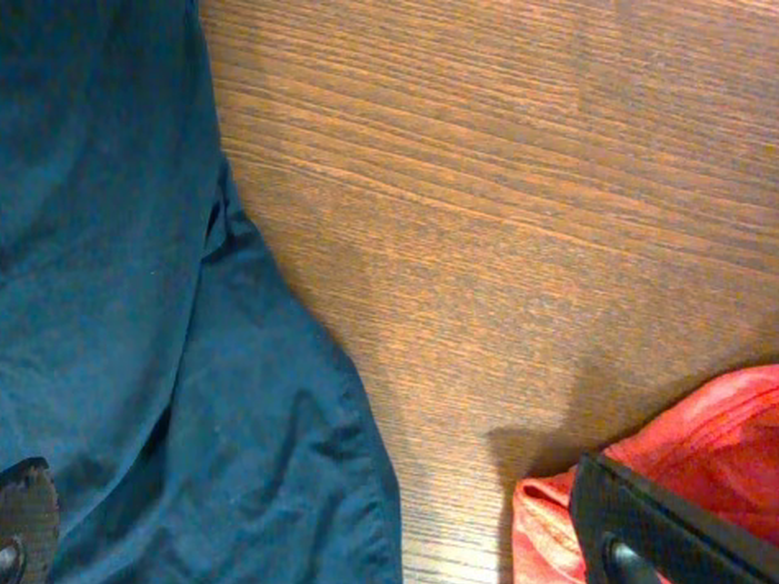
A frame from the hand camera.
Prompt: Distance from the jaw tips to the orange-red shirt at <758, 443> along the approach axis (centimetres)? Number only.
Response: 9.3

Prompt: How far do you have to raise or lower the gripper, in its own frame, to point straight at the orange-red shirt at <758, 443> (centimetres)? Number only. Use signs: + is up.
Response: -7.3

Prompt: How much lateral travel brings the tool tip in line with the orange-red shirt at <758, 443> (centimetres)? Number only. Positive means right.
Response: 17.6

